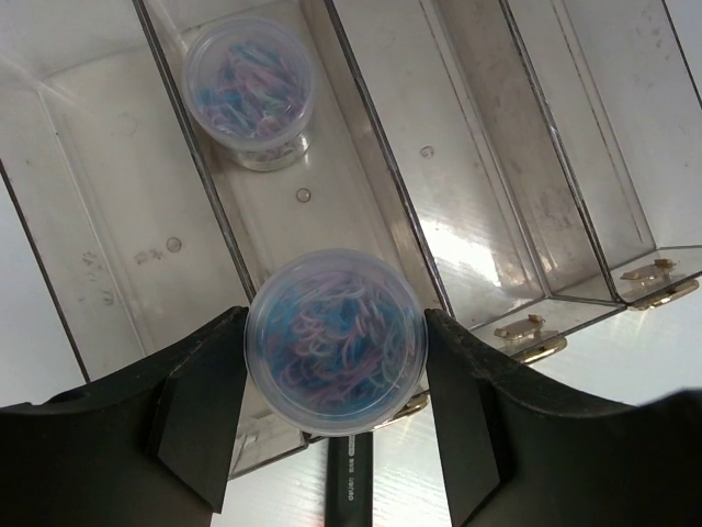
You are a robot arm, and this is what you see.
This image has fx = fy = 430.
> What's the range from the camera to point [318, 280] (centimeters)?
13.2 centimeters.
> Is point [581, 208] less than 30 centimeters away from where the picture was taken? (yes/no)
Yes.
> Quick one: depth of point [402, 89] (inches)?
10.0 inches.
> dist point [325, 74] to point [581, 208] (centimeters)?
15.7 centimeters.
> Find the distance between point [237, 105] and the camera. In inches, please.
7.7 inches.
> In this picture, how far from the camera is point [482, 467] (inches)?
3.4 inches.
